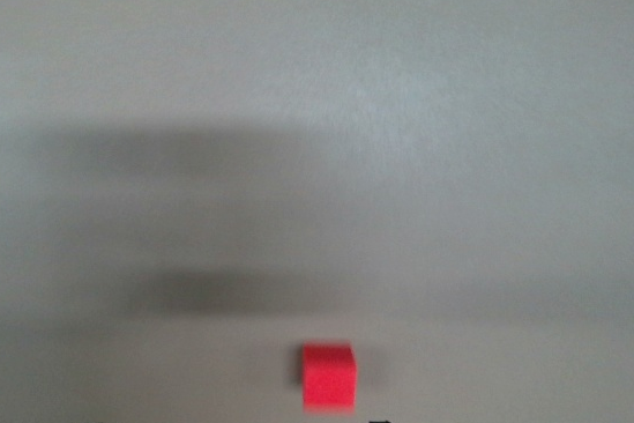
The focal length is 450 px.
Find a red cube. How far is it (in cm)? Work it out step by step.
Pixel: (329, 365)
Endpoints: (329, 343), (329, 412)
Apparent span = 412 - 343 = 69 px
Actual span ≈ 4.7 cm
Distance = focal length · actual span / apparent span = 450 · 4.7 / 69 = 30.7 cm
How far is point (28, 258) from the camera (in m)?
0.314
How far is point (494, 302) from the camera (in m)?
0.309
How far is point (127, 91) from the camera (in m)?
0.280
